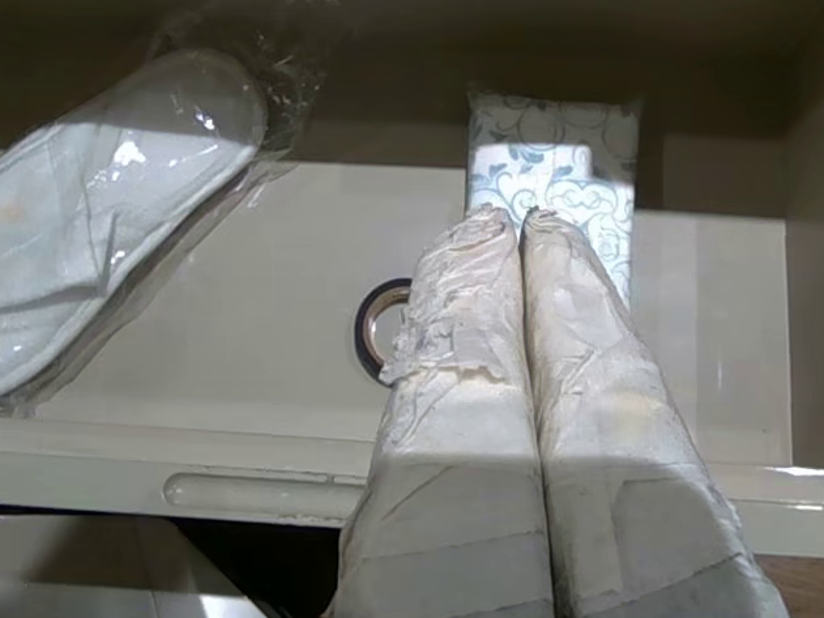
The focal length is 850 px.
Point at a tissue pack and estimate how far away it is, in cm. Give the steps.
Pixel: (553, 157)
Edge pixels: (466, 193), (633, 200)
Apparent size = √((633 − 466)² + (200 − 193)²) = 167 px
Real size ≈ 9.9 cm
Depth = focal length × real size / apparent size = 850 × 9.9 / 167 = 50.4 cm
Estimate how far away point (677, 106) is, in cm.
54.4
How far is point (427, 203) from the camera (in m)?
0.538
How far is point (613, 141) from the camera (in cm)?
50.9
